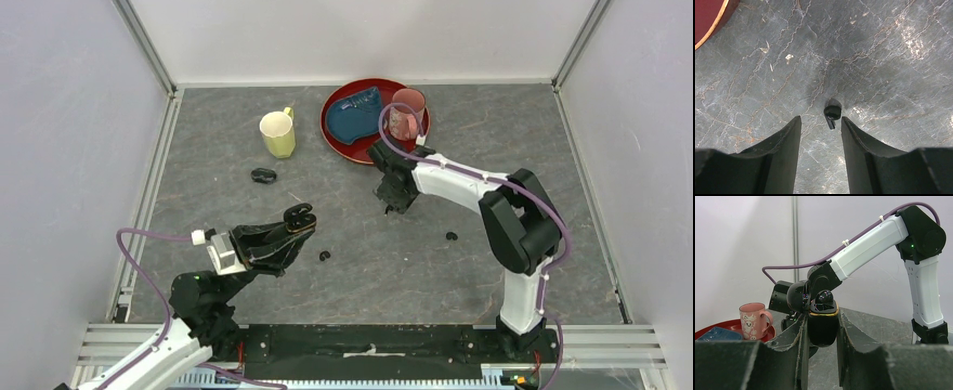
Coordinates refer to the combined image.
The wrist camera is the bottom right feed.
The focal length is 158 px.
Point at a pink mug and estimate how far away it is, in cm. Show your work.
Position in the image: (753, 319)
Opposite edges: (741, 323), (772, 319)
Span in pixels = sqrt((772 - 741)^2 + (323 - 319)^2) = 31 px
Physical span ≈ 11.3 cm
Distance from the camera = focal length * physical span / span in pixels = 158 * 11.3 / 31 = 57.6 cm
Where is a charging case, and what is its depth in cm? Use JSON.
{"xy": [823, 329], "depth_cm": 12.2}
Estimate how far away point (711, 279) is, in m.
0.63
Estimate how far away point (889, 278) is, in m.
0.78
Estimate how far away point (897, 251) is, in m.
0.73
